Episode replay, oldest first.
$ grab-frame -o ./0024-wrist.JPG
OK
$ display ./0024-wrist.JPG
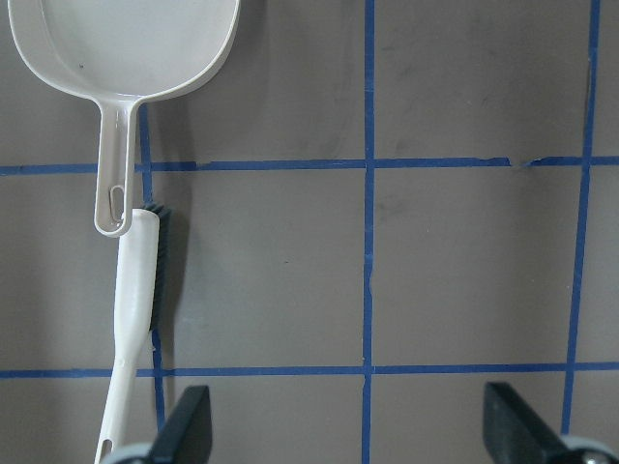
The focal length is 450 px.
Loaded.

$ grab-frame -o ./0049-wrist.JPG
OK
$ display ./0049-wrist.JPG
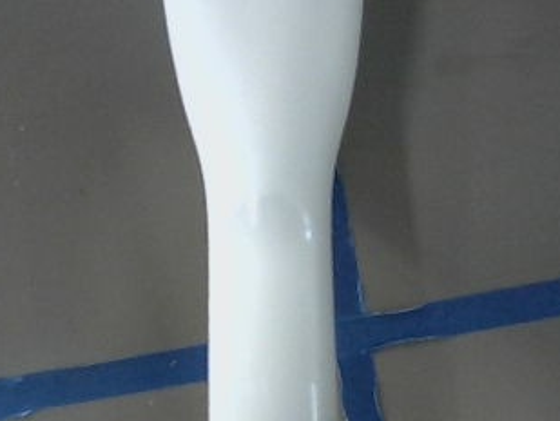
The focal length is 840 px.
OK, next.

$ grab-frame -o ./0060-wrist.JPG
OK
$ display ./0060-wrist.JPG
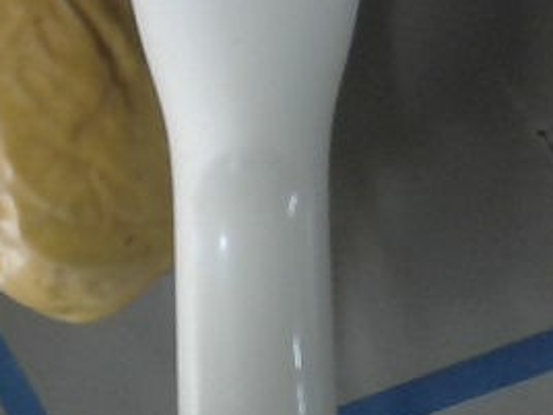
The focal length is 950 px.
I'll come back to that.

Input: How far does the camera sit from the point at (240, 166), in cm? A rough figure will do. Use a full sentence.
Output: The camera depth at the point at (240, 166) is 13 centimetres.
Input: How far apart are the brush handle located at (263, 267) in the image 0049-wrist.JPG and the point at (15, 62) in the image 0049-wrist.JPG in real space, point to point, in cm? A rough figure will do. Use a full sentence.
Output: The 3D distance between the brush handle located at (263, 267) in the image 0049-wrist.JPG and the point at (15, 62) in the image 0049-wrist.JPG comes to 9 centimetres.
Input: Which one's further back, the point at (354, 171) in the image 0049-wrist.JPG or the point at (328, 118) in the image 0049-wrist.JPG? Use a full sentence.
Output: As for the point at (354, 171) in the image 0049-wrist.JPG and the point at (328, 118) in the image 0049-wrist.JPG, the farther away is the point at (354, 171) in the image 0049-wrist.JPG.
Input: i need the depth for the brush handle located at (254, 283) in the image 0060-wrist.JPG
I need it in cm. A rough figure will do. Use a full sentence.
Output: The brush handle located at (254, 283) in the image 0060-wrist.JPG is at a depth of 13 centimetres.
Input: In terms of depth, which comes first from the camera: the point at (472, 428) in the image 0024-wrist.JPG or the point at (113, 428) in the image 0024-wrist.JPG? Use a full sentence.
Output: Between the point at (472, 428) in the image 0024-wrist.JPG and the point at (113, 428) in the image 0024-wrist.JPG, the one more in the foreground is the point at (113, 428) in the image 0024-wrist.JPG.
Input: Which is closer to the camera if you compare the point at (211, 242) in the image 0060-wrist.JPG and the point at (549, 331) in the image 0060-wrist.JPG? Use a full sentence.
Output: Between the point at (211, 242) in the image 0060-wrist.JPG and the point at (549, 331) in the image 0060-wrist.JPG, the one that comes first in depth is the point at (211, 242) in the image 0060-wrist.JPG.
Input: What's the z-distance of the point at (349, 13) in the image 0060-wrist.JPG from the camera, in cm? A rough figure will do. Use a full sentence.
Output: The z-distance from the camera to the point at (349, 13) in the image 0060-wrist.JPG is 14 centimetres.
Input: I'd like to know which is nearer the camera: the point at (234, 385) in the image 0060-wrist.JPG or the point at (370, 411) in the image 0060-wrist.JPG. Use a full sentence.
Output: In the comparison between the point at (234, 385) in the image 0060-wrist.JPG and the point at (370, 411) in the image 0060-wrist.JPG, the closer to the camera is the point at (234, 385) in the image 0060-wrist.JPG.
